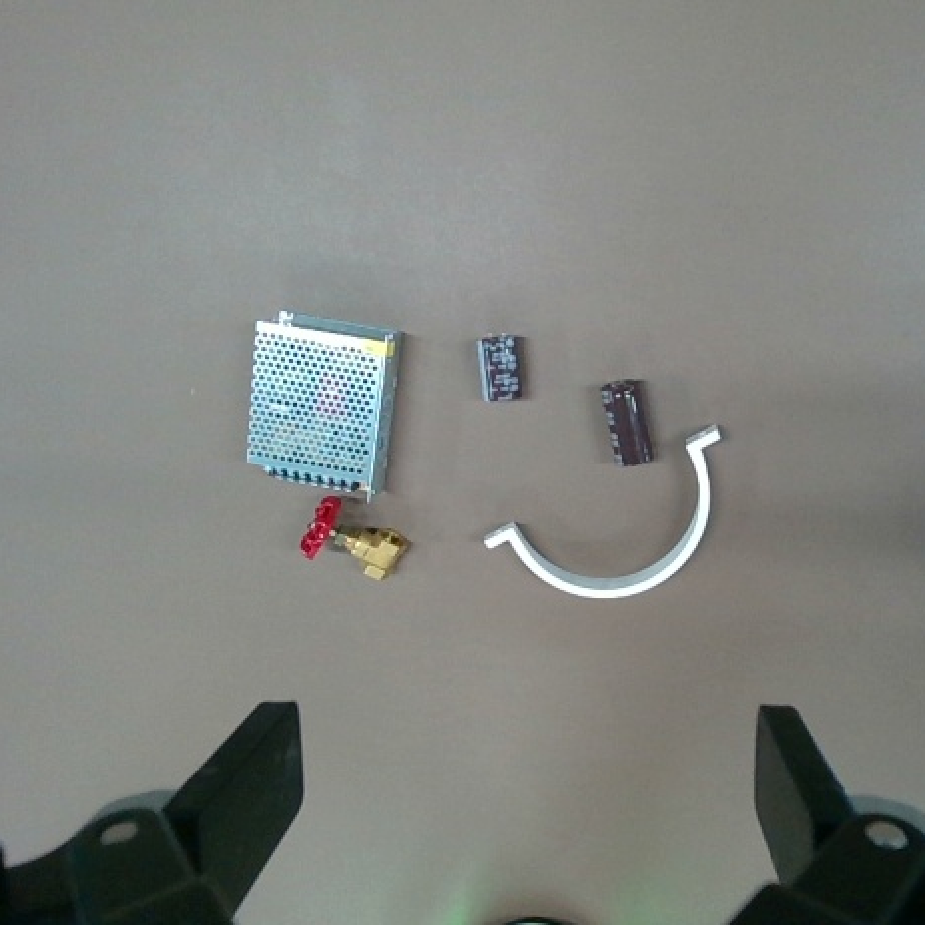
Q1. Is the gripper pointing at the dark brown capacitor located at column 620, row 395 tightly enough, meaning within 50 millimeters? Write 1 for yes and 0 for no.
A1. 0

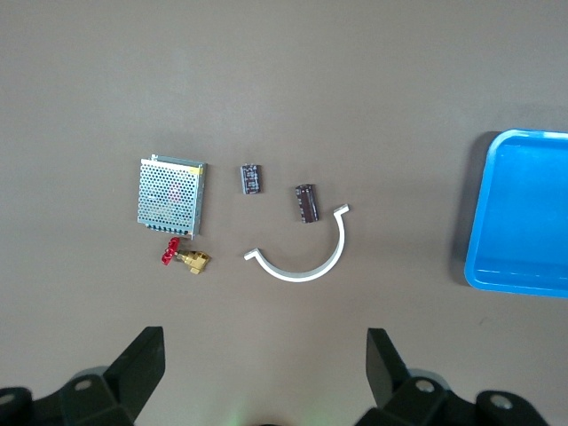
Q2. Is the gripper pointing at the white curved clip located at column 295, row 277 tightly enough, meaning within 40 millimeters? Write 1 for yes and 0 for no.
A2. 0

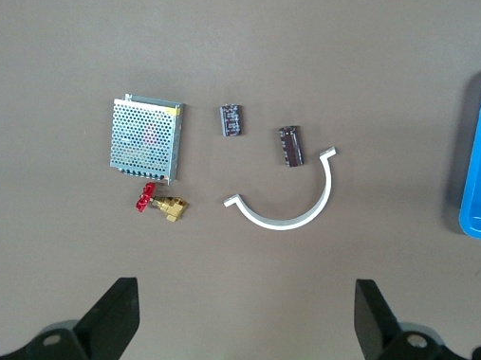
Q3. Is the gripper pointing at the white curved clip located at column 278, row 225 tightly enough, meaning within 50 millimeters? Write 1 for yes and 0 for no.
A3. 0

